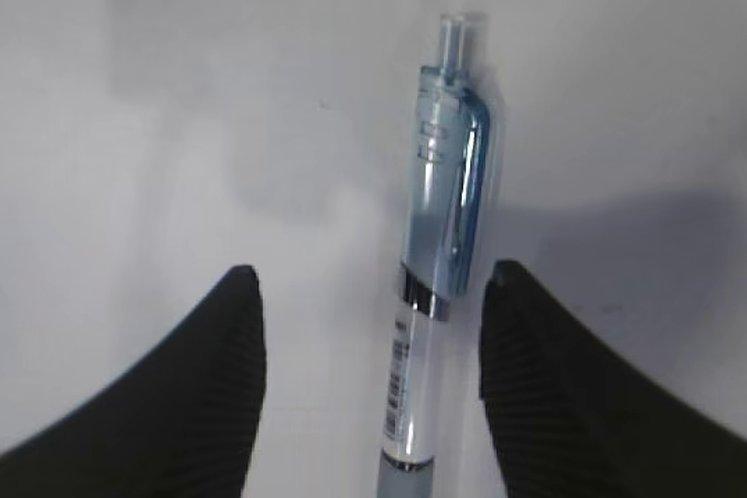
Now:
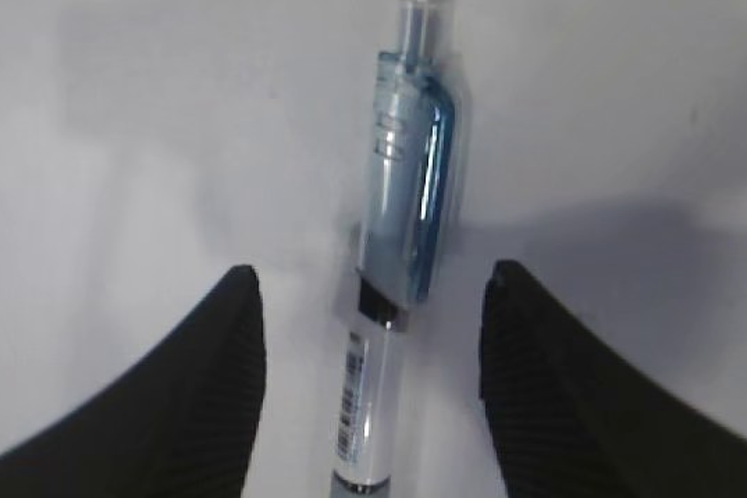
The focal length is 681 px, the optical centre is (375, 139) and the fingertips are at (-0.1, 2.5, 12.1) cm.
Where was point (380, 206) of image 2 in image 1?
[422, 205]
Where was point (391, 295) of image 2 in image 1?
[434, 288]
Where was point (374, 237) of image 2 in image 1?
[418, 233]
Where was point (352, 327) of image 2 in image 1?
[398, 316]
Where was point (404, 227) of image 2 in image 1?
[445, 225]
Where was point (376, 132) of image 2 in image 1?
[419, 139]
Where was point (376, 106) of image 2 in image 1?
[418, 115]
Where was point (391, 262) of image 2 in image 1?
[434, 257]
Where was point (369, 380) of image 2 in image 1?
[414, 366]
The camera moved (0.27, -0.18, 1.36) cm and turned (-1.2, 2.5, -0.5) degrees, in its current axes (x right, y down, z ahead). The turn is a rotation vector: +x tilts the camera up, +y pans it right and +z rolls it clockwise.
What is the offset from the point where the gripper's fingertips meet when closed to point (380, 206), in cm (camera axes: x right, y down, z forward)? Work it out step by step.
In image 1: (422, 205)
Lens distortion: small
Corrected for the turn = (422, 205) rotated by (1.2, -2.5, 0.5) degrees = (392, 191)
Parallax in y = 191 - 206 = -15 px
Pixels from centre = 191 - 139 = 52 px
Depth = (focal length × move down - pixels from centre × move ahead) / parallax = (681 × (-0.18) - 52 × 1.36) / (-15) = (-122.58 - 70.72) / (-15) = -193.3 / (-15) = 12.9 cm
Right of the camera = (x - centre x) × depth / focal length = (380 - 375) × 12.9 / 681 = 0.1 cm
Down from the camera = (y - centre y) × depth / focal length = (206 - 139) × 12.9 / 681 = 1.3 cm
Offset = (right, down, depth) - fingertips = (0.1, 1.3, 12.9) - (-0.1, 2.5, 12.1) = (0.2, -1.2, 0.8) cm
Would closing now pinch that exact spot? maybe
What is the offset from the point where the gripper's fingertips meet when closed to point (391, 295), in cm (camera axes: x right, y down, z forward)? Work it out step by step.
In image 1: (434, 288)
Lens distortion: small
Corrected for the turn = (434, 288) rotated by (1.2, -2.5, 0.5) degrees = (403, 273)
Parallax in y = 273 - 295 = -22 px
Pixels from centre = 273 - 139 = 134 px
Depth = (focal length × move down - pixels from centre × move ahead) / parallax = (681 × (-0.18) - 134 × 1.36) / (-22) = (-122.58 - 182.24) / (-22) = -304.82 / (-22) = 13.9 cm
Right of the camera = (x - centre x) × depth / focal length = (391 - 375) × 13.9 / 681 = 0.3 cm
Down from the camera = (y - centre y) × depth / focal length = (295 - 139) × 13.9 / 681 = 3.2 cm
Offset = (right, down, depth) - fingertips = (0.3, 3.2, 13.9) - (-0.1, 2.5, 12.1) = (0.4, 0.7, 1.8) cm
Would closing now pinch that exact spot? maybe
